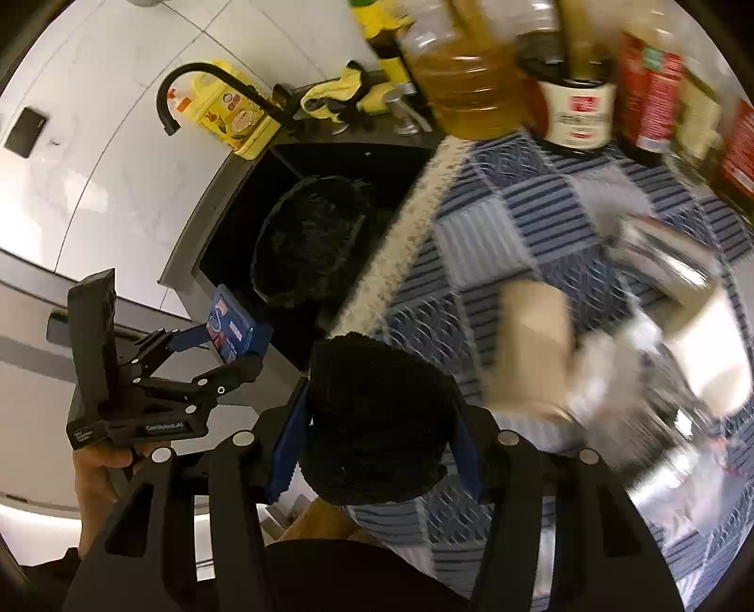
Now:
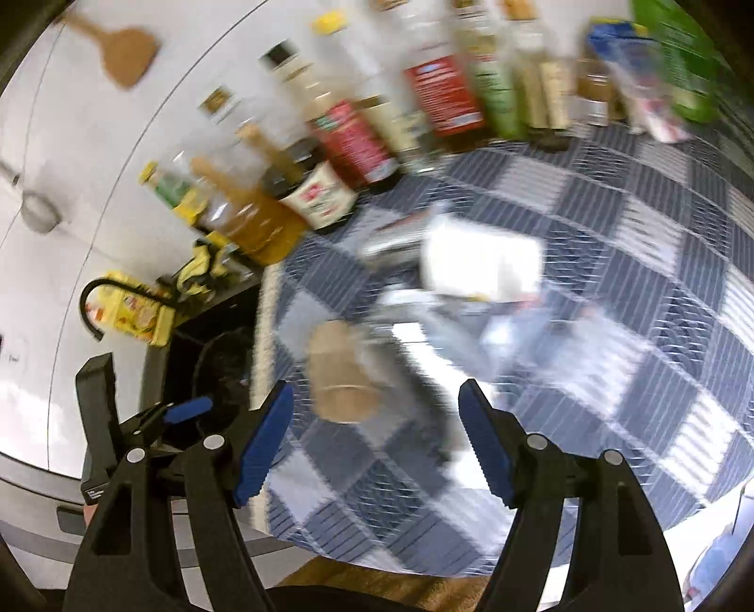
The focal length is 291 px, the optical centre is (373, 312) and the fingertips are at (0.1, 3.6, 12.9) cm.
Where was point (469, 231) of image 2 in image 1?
[731, 322]
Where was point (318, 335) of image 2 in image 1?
[538, 302]
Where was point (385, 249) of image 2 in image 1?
[646, 249]
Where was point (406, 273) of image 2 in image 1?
[641, 286]
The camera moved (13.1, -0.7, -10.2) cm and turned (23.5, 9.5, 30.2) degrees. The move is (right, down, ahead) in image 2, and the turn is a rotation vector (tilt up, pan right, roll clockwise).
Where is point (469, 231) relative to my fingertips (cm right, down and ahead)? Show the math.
In image 1: (731, 322)
Lens distortion: too large to triangulate
Depth by eye ≈ 22.3 cm
Right of the camera ≈ 7.8 cm
Down from the camera ≈ -6.7 cm
From the fingertips = (right, down, depth) − fingertips = (7.8, -6.7, 22.3) − (0.1, 3.6, 12.9) = (7.7, -10.3, 9.4) cm
Is that point where the fingertips would close? no
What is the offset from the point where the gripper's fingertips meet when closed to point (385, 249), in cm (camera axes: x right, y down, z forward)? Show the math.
In image 1: (646, 249)
Lens distortion: too large to triangulate
Depth by eye ≈ 28.8 cm
Right of the camera ≈ 1.2 cm
Down from the camera ≈ -6.4 cm
From the fingertips = (right, down, depth) − fingertips = (1.2, -6.4, 28.8) − (0.1, 3.6, 12.9) = (1.1, -10.0, 15.9) cm
Is that point where the fingertips would close? no
